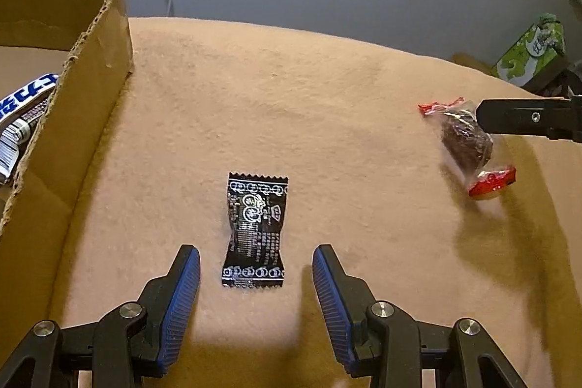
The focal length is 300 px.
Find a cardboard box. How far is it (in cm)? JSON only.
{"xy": [100, 44], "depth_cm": 10.7}
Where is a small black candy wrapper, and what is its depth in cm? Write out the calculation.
Position in the image: (256, 231)
Edge pixels: (251, 287), (259, 175)
Span in the image = √((259 − 251)² + (287 − 175)²) = 112 px
Physical span ≈ 5.1 cm
Depth = focal length × physical span / span in the image = 300 × 5.1 / 112 = 13.7 cm
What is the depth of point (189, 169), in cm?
14.5
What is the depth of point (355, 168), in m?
0.163
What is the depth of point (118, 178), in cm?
13.7
